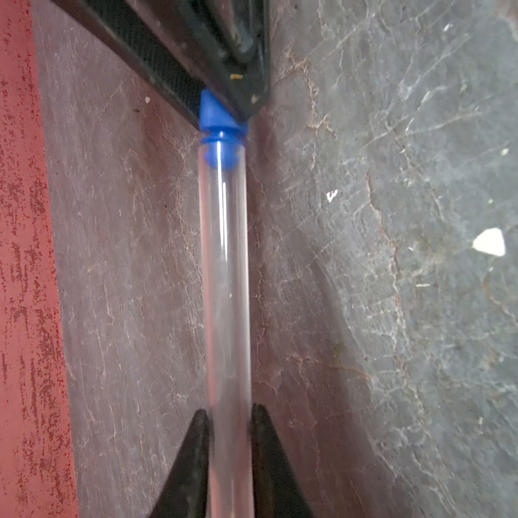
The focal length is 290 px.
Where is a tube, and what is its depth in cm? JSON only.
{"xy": [223, 216], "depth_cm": 8.9}
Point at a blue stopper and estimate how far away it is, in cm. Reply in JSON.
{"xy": [223, 132], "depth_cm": 8.9}
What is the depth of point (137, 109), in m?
0.253
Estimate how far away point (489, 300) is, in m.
0.099
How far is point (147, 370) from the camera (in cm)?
25.9
